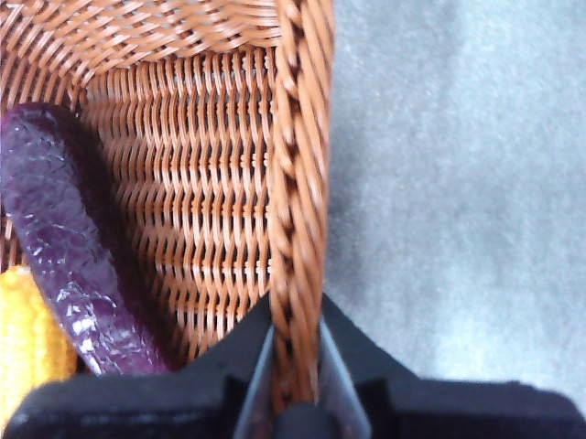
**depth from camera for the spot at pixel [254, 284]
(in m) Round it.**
approximately 0.17 metres

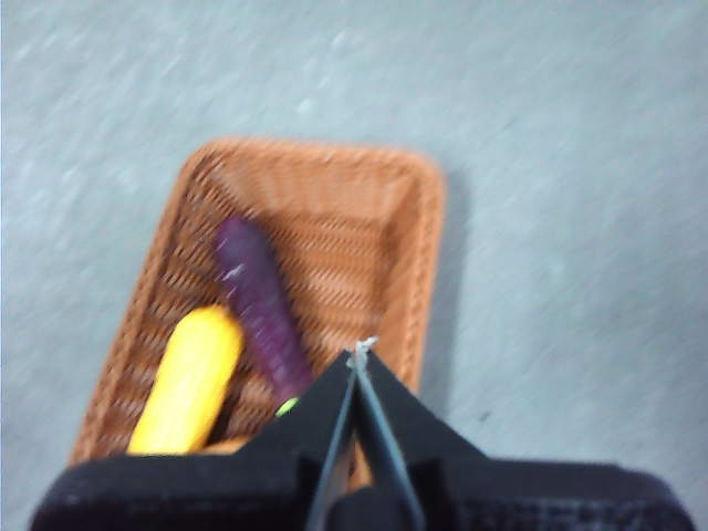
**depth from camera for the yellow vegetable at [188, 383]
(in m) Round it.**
approximately 0.31 metres

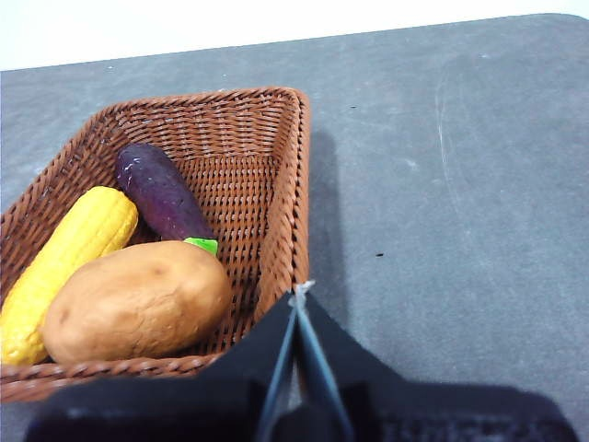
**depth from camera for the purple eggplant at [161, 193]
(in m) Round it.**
approximately 0.28 metres

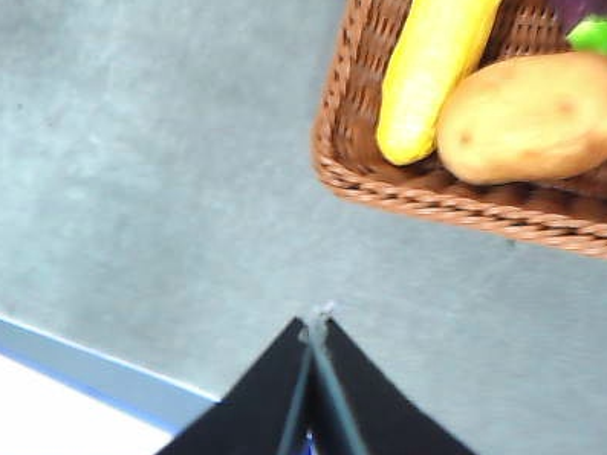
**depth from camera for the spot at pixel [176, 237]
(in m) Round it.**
approximately 0.45 metres

